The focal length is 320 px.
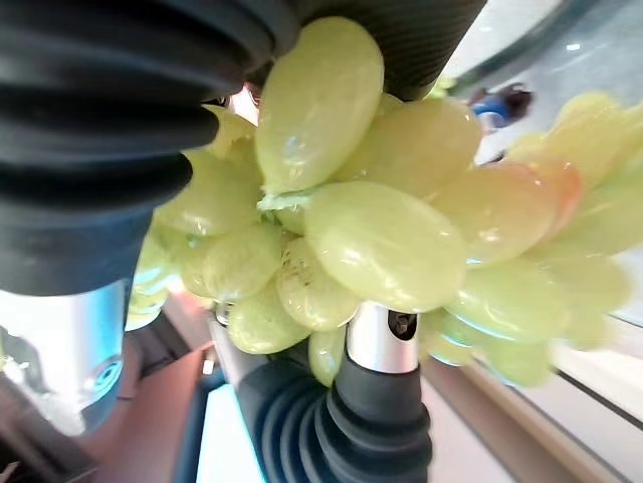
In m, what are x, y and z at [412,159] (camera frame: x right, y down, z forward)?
(0.024, -0.023, 0.074)

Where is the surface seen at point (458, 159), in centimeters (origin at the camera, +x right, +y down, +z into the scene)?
(3.5, -2.3, 7.4)

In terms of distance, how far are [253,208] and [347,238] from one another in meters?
0.03

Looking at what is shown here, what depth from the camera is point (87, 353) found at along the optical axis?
2.92 inches

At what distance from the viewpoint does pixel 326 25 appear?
62 mm

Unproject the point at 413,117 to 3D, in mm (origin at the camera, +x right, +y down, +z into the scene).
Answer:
(24, -32, 73)

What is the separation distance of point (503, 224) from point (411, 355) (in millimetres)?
45

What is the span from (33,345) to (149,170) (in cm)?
4.8

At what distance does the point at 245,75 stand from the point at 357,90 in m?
0.02

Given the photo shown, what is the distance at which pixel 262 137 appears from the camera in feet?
0.24

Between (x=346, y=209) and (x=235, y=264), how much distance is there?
0.119 feet

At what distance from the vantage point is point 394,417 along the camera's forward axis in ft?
0.31

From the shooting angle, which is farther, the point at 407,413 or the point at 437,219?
the point at 407,413

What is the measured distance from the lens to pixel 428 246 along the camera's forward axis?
0.220 ft

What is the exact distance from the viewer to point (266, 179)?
7.7 centimetres

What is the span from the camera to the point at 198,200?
84 millimetres

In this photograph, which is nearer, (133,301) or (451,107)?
(451,107)

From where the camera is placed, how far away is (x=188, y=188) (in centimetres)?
8.4

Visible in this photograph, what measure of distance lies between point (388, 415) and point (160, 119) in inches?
3.71

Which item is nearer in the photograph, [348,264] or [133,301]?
[348,264]

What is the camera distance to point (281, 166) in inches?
2.79
